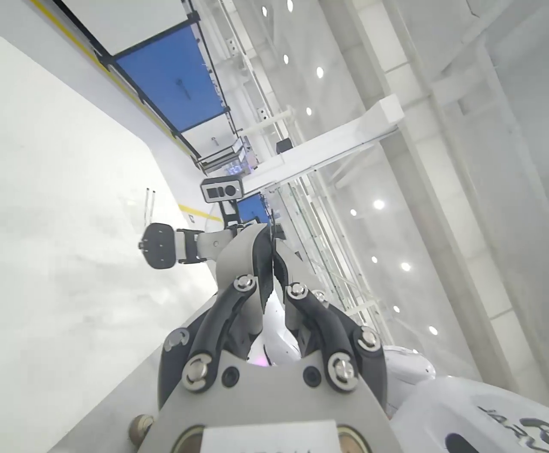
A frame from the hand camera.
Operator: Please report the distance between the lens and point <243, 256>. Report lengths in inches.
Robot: Estimated at 3.9 in.
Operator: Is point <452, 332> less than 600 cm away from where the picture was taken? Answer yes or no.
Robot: yes
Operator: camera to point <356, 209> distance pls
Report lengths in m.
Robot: 4.097 m or so.
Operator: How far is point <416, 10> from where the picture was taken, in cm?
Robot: Estimated at 221.0 cm.
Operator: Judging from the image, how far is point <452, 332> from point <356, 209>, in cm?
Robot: The distance is about 260.1 cm.
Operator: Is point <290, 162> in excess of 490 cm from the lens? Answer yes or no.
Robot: no
